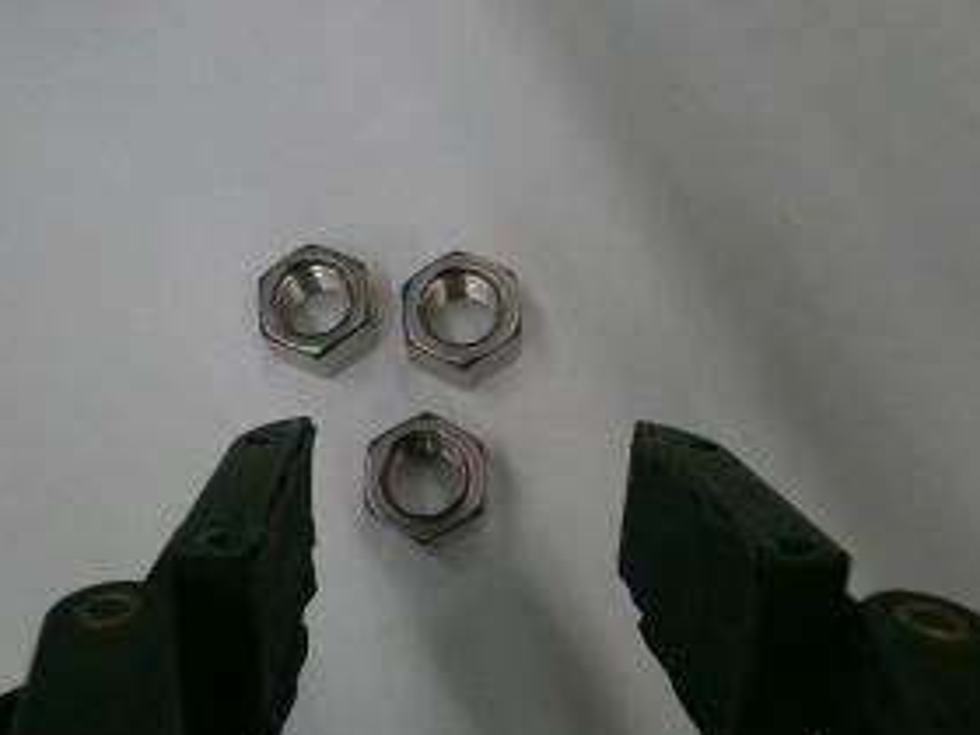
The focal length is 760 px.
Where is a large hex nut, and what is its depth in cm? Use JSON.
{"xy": [425, 439], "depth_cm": 13.6}
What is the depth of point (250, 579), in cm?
6.8
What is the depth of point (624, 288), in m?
0.146
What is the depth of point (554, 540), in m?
0.135
